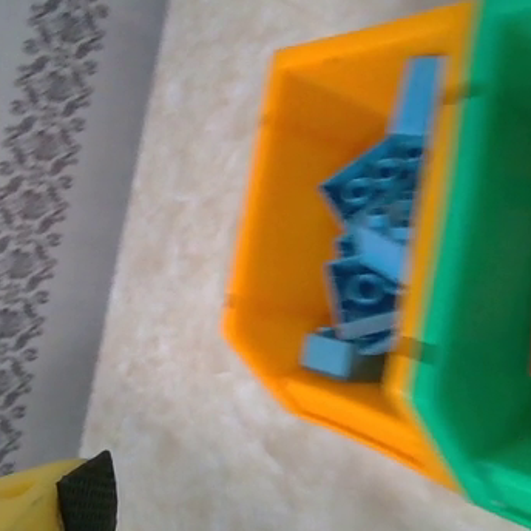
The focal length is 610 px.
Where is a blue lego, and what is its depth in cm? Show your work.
Location: (419, 90)
Edge pixels: (409, 134), (427, 56)
Apparent size = √((427 - 409)² + (134 - 56)²) = 80 px
Physical size ≈ 3.1 cm
Distance = focal length × physical size / apparent size = 610 × 3.1 / 80 = 23.6 cm
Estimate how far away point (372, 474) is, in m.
0.313
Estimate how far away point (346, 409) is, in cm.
27.2
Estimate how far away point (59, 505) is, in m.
0.079
